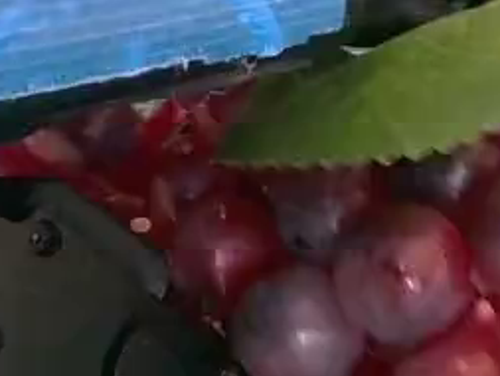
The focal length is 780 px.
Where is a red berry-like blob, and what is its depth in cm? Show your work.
Location: (402, 270)
Edges: (358, 322), (453, 227)
Size in the image = √((453 − 358)² + (322 − 227)²) = 134 px
Physical size ≈ 1.8 cm
Depth = focal length × physical size / size in the image = 780 × 1.8 / 134 = 10.5 cm
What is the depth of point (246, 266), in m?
0.102
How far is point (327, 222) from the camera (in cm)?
10.5
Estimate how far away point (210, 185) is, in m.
0.115
